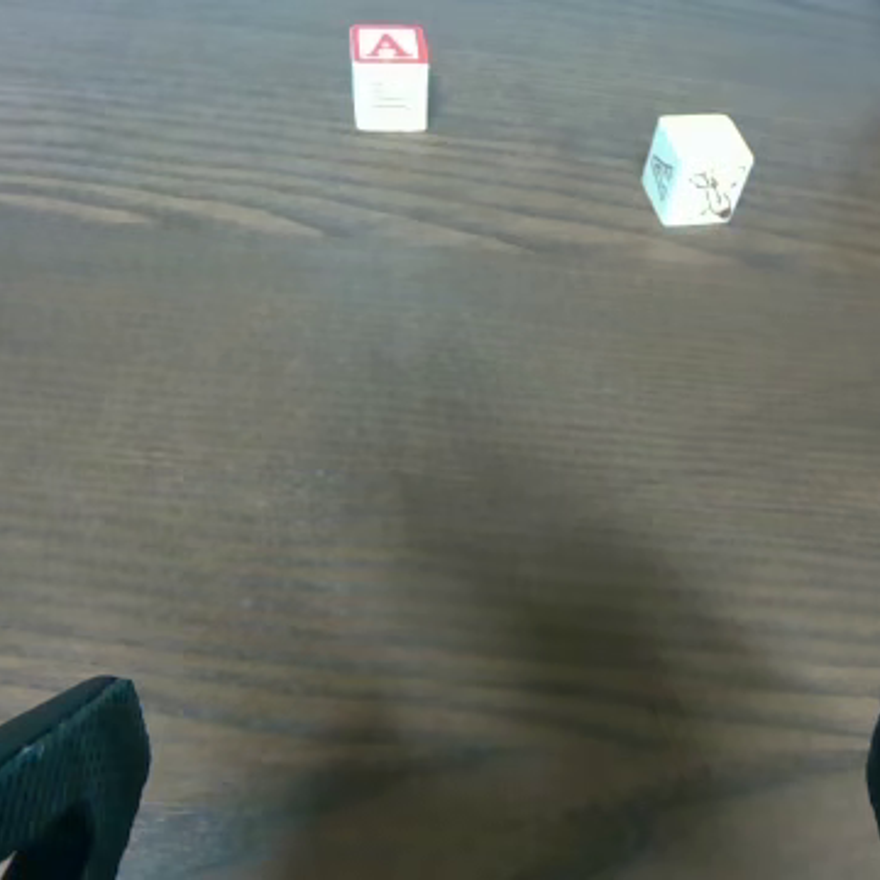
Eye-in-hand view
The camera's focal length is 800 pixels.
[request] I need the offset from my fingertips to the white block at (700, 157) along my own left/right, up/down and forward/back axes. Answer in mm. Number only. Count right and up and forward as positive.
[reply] 74, 37, 242
